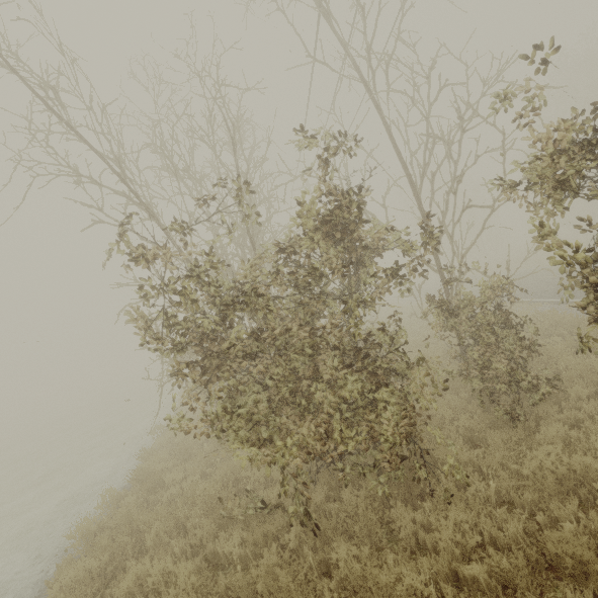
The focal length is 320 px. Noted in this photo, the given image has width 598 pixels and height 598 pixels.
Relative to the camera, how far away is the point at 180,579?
4.44 meters

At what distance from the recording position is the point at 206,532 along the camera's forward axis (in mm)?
5854

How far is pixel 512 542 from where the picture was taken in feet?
11.9

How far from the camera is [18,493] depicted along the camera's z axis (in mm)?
13829

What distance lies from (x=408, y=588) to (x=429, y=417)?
222 centimetres

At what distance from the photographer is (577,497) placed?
4.42 meters

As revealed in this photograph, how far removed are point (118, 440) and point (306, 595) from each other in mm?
15896

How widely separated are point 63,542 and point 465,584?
9240mm

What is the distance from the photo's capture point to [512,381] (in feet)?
20.4

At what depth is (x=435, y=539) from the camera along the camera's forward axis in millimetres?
4072

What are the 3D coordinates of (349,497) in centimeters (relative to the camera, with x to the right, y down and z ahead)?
(86, 337, 549)

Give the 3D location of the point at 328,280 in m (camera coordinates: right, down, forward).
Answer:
(0.49, -0.30, 5.42)

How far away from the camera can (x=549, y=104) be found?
33.7m

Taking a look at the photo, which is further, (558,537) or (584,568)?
(558,537)

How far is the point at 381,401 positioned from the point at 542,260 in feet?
97.7

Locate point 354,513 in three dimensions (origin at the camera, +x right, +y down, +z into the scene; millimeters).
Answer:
(911, 3507, 5289)

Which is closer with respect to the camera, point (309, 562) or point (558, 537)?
point (558, 537)

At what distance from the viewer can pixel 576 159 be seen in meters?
3.38

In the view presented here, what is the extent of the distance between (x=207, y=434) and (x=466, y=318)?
4.97m

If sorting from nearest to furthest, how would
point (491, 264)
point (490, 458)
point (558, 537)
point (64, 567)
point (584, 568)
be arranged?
point (584, 568) → point (558, 537) → point (490, 458) → point (64, 567) → point (491, 264)

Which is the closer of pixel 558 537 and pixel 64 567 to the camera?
pixel 558 537

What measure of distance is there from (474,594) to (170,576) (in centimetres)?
427

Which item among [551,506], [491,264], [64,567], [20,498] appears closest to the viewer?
[551,506]
